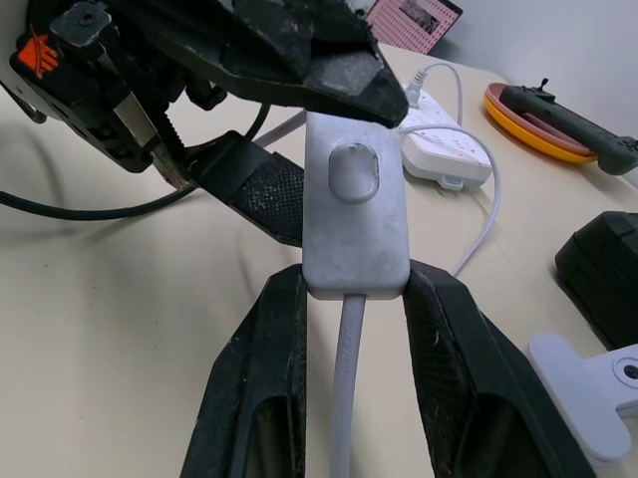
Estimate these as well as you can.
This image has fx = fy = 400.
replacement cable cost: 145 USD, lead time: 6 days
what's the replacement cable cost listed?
145 USD
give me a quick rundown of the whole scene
Black gripper fingers are holding a grey rectangular block with an oval feature on its face and a cable coming out the bottom, over a cream tabletop. Another black mechanism with an orange mark reaches in from the upper left. Behind are a white power strip, stacked round plates with a black object on top, a black case and a white clip-like piece.
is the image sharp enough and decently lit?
Yes, it's evenly lit and mostly clear, with slight softness in the background.
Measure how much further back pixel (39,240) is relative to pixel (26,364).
3.9cm
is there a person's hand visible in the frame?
No, there's no hand in view.
